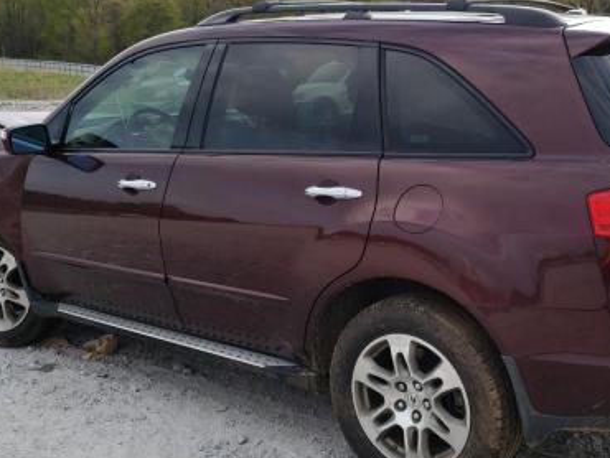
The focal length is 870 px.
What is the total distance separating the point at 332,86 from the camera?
3.60 metres

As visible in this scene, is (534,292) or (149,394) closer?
(534,292)

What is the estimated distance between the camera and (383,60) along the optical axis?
11.3ft

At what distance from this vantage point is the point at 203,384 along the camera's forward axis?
453 centimetres

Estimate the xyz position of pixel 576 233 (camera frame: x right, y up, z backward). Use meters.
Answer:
(0.89, -0.01, -2.81)

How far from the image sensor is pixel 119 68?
14.5 ft

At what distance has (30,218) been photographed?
15.5 feet

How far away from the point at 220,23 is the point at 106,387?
191 centimetres

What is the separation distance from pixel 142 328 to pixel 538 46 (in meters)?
2.30

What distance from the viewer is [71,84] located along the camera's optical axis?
3621cm

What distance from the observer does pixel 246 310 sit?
3.77m

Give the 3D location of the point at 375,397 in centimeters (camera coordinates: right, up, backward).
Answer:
(28, -67, -341)

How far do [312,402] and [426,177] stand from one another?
1599 millimetres

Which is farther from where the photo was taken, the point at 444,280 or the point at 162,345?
the point at 162,345

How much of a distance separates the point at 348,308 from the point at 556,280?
950mm

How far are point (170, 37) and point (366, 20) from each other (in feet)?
3.71

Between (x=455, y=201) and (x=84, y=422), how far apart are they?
214 centimetres

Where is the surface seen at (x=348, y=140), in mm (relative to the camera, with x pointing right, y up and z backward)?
(174, 347, -3454)

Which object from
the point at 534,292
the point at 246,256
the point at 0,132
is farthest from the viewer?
the point at 0,132

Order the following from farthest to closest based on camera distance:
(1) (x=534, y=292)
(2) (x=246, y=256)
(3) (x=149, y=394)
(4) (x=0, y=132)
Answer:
(4) (x=0, y=132)
(3) (x=149, y=394)
(2) (x=246, y=256)
(1) (x=534, y=292)

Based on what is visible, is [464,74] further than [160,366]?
No

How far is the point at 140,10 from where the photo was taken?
231ft

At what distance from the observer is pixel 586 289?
9.19 feet
